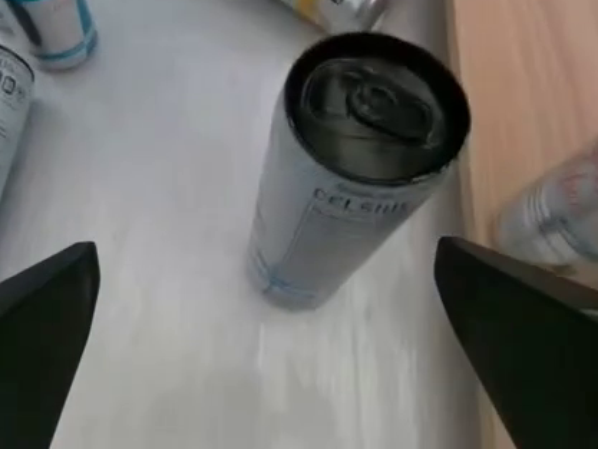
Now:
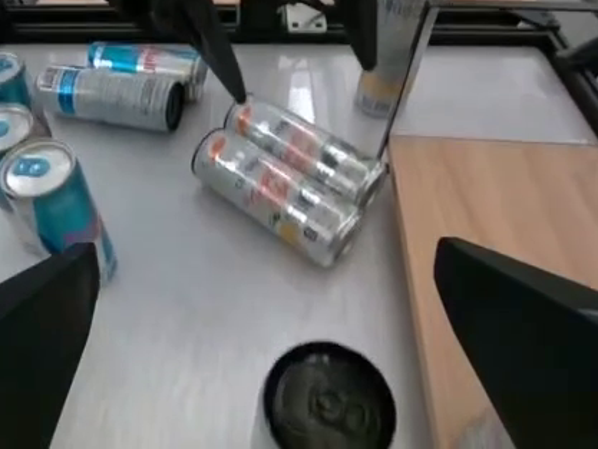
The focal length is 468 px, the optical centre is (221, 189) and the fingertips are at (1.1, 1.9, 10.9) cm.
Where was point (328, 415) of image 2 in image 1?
[374, 111]
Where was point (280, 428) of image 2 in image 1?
[305, 123]
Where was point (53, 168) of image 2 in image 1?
out of view
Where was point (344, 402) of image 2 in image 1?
[397, 99]
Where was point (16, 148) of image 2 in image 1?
out of view
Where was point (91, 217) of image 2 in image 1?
out of view
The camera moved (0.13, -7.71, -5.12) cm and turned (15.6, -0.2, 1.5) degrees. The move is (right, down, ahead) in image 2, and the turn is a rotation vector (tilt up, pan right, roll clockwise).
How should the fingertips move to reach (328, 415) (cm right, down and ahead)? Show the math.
Match in image 1: (374, 111)
Lens distortion: small
Without the rotation = (374, 111) rotated by (-15.6, 0.2, -1.5) degrees = (374, 235)
Disparity in y = 235 − 415 = -180 px
Pixels from centre = 235 − 189 = 46 px
Depth = (focal length × move down − pixels from centre × move ahead) / disparity = (468 × (-7.71) − 46 × (-5.12)) / (-180) = (-3608.28 − (-235.52)) / (-180) = -3372.76 / (-180) = 18.7 cm
Right of the camera = (x − centre x) × depth / focal length = (328 − 221) × 18.7 / 468 = 4.3 cm
Down from the camera = (y − centre y) × depth / focal length = (415 − 189) × 18.7 / 468 = 9.0 cm
From the fingertips = (right, down, depth) − fingertips = (4.3, 9.0, 18.7) − (1.1, 1.9, 10.9) = (3.2, 7.1, 7.8) cm
Between the fingers? no
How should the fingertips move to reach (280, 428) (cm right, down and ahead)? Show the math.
Match in image 1: (305, 123)
Lens distortion: small
Without the rotation = (305, 123) rotated by (-15.6, 0.2, -1.5) degrees = (306, 249)
Disparity in y = 249 − 428 = -179 px
Pixels from centre = 249 − 189 = 60 px
Depth = (focal length × move down − pixels from centre × move ahead) / disparity = (468 × (-7.71) − 60 × (-5.12)) / (-179) = (-3608.28 − (-307.2)) / (-179) = -3301.08 / (-179) = 18.4 cm
Right of the camera = (x − centre x) × depth / focal length = (280 − 221) × 18.4 / 468 = 2.3 cm
Down from the camera = (y − centre y) × depth / focal length = (428 − 189) × 18.4 / 468 = 9.4 cm
From the fingertips = (right, down, depth) − fingertips = (2.3, 9.4, 18.4) − (1.1, 1.9, 10.9) = (1.2, 7.5, 7.5) cm
Between the fingers? no
